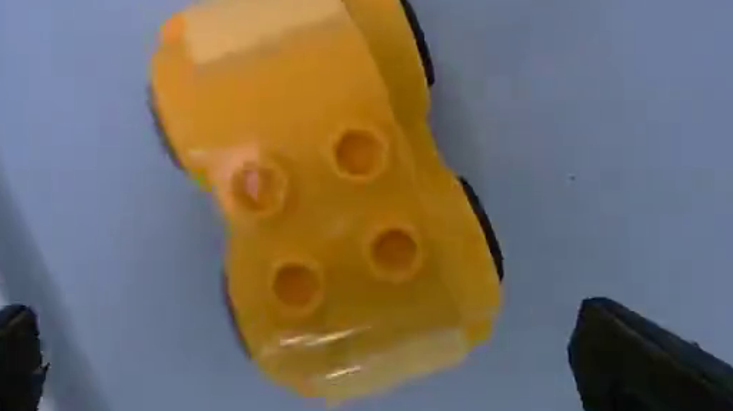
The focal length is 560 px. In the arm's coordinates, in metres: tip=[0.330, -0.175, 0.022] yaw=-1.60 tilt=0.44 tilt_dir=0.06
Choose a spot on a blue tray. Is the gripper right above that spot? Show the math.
Blue tray: pixel (617, 66)
Spot straight below the gripper: (310, 320)
Error right in the image ≈ 0.078 m
Error up in the image ≈ 0.048 m
Image right, in the arm's axes = (cos(yaw), sin(yaw)) = (cos(-1.60), sin(-1.60)) = (-0.029, -1.000)
Image up, in the arm's axes = (-sin(yaw), cos(yaw)) = (1.000, -0.029)
Move = error right × image right + error up × image up = 0.078 × (-0.029, -1.000) + 0.048 × (1.000, -0.029) = (0.046, -0.079) m
Target = tip + move = (0.330, -0.175) + (0.046, -0.079) = (0.376, -0.254) m
Length of the move = √(0.046² + (-0.079)²) = 0.091 m
Lined up (within 0.02 m)? 0.091 ≥ 0.02, so no
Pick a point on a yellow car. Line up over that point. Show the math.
Yellow car: pixel (317, 181)
Spot straight below the gripper: (310, 320)
Error right in the image ≈ 0.001 m
Error up in the image ≈ 0.025 m
Image right, in the arm's axes = (cos(yaw), sin(yaw)) = (cos(-1.60), sin(-1.60)) = (-0.029, -1.000)
Image up, in the arm's axes = (-sin(yaw), cos(yaw)) = (1.000, -0.029)
Move = error right × image right + error up × image up = 0.001 × (-0.029, -1.000) + 0.025 × (1.000, -0.029) = (0.025, -0.002) m
Target = tip + move = (0.330, -0.175) + (0.025, -0.002) = (0.355, -0.177) m
Length of the move = √(0.025² + (-0.002)²) = 0.025 m
Lined up already (within 0.02 m)? 0.025 ≥ 0.02, so no
